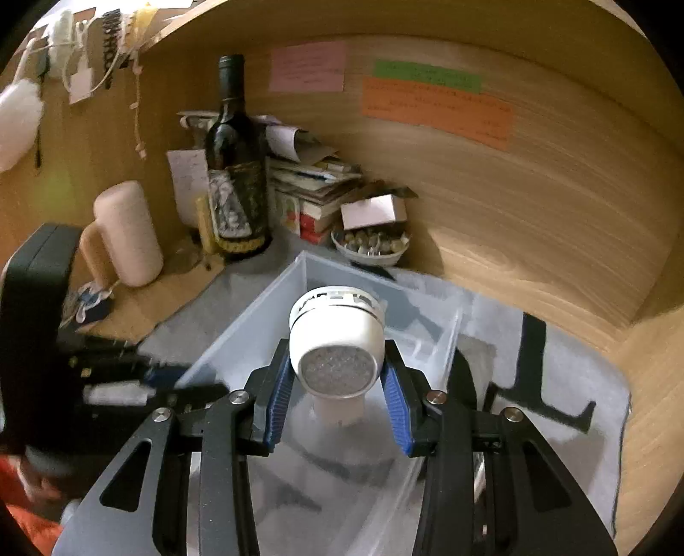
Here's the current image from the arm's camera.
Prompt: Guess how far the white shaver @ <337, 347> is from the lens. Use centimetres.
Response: 9.1 cm, roughly.

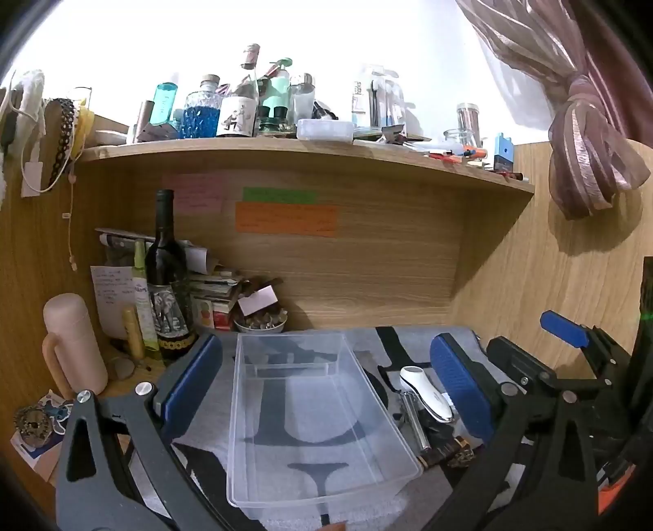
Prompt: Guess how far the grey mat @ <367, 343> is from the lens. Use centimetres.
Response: 48.3 cm, roughly.

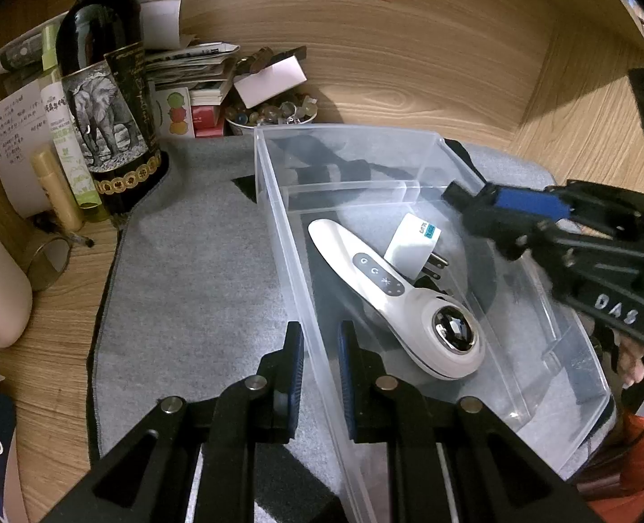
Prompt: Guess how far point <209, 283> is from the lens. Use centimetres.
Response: 18.3 cm, roughly.

